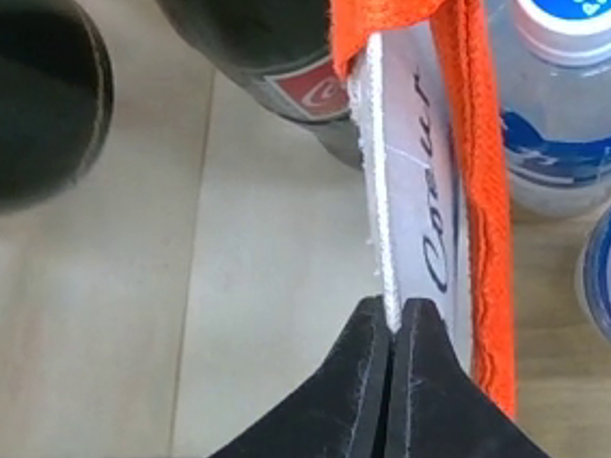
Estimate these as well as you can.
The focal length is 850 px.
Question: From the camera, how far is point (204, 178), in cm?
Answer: 41.2 cm.

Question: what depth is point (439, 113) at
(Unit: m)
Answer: 0.157 m.

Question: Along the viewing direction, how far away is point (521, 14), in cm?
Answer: 17.9 cm.

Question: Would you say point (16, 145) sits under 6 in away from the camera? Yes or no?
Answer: No.

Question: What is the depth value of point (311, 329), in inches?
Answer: 15.4 in.

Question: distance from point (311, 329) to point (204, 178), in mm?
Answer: 88 mm.

